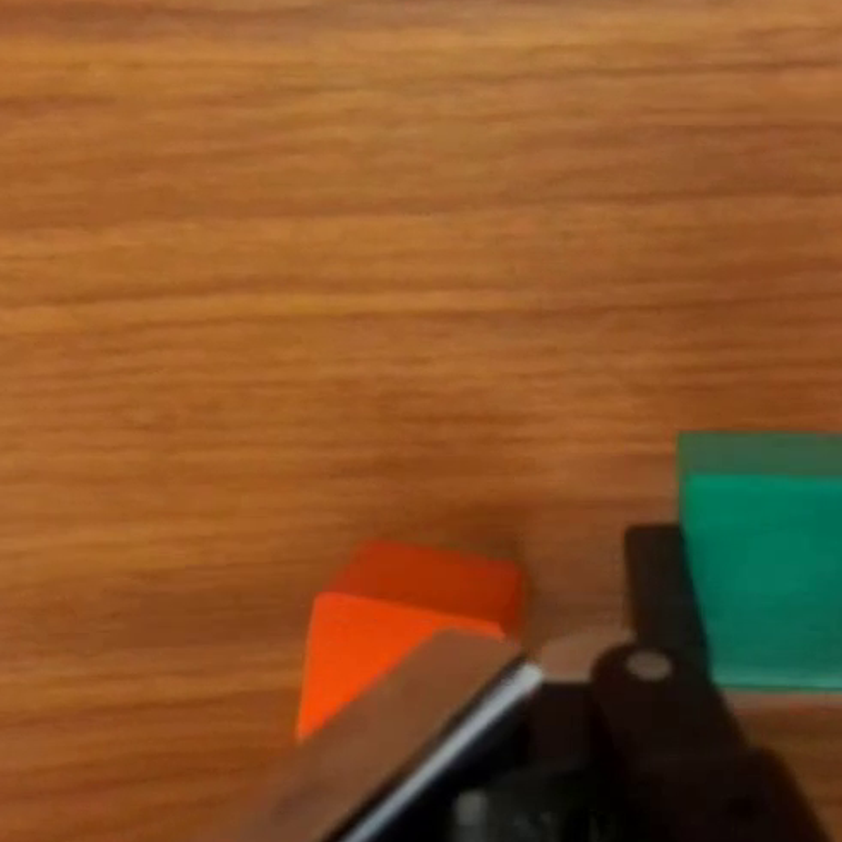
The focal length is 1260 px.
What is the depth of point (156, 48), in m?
0.204
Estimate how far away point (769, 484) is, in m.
0.162
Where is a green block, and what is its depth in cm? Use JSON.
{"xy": [799, 580], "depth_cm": 16.3}
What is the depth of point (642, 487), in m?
0.214
